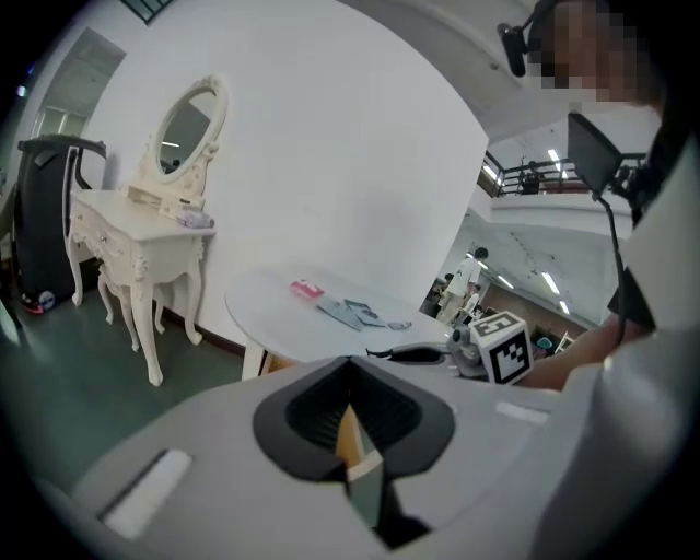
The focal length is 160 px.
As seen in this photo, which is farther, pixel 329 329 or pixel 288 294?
pixel 288 294

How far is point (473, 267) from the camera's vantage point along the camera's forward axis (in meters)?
2.12

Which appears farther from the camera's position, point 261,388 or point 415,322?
point 415,322

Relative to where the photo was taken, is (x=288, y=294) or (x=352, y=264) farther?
(x=352, y=264)

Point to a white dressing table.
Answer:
(137,247)

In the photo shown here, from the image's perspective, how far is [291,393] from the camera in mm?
58

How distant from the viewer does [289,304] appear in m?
0.41

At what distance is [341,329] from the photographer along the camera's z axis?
408 mm

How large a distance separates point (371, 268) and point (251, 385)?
2.634ft

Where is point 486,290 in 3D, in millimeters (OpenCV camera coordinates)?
(5403, 440, 5363)

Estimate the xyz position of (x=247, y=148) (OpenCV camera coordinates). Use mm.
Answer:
(-485, -637, 605)

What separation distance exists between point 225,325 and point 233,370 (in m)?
0.28

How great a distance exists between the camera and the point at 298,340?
30.2 cm

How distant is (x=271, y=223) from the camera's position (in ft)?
2.39

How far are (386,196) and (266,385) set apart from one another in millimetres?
850

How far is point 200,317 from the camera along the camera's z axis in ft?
2.73

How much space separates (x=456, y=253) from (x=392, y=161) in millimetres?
4093

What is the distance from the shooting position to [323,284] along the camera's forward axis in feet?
2.09
